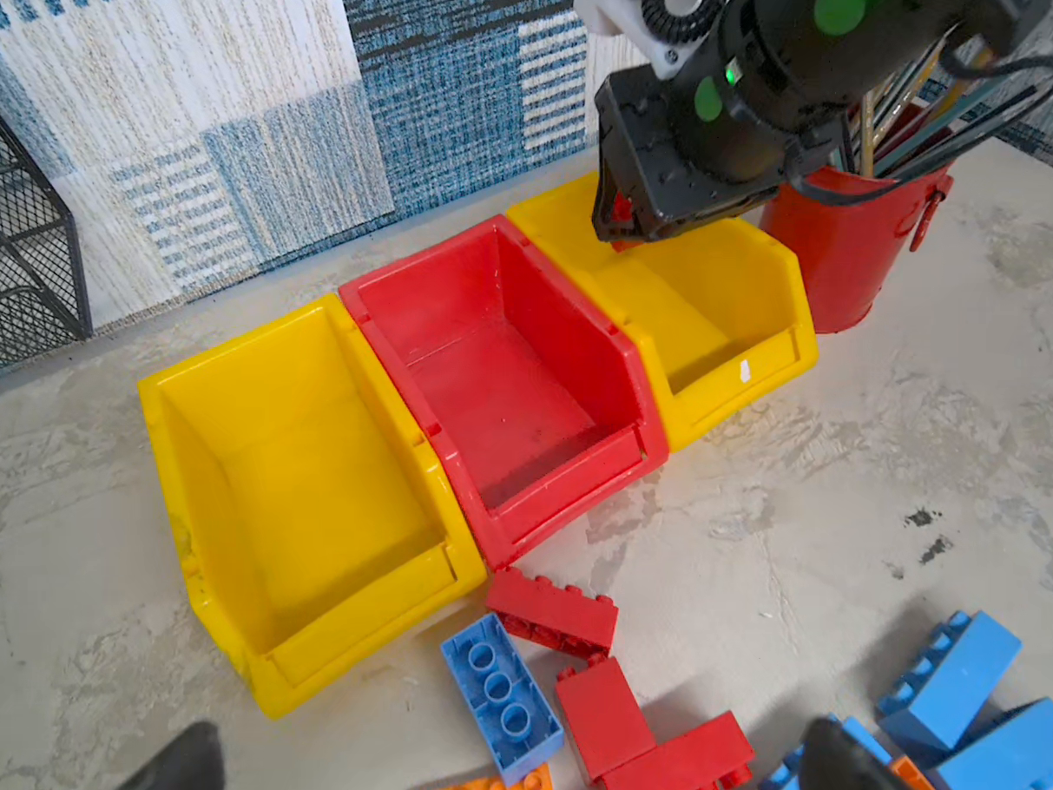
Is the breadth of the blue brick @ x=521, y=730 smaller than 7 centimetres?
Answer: yes
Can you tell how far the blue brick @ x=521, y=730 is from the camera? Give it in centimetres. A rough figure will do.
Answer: about 27 centimetres
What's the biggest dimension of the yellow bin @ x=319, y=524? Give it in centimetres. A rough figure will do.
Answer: about 18 centimetres
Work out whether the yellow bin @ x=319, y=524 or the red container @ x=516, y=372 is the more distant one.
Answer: the red container
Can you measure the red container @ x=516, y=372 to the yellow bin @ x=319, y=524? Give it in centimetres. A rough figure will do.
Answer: about 16 centimetres
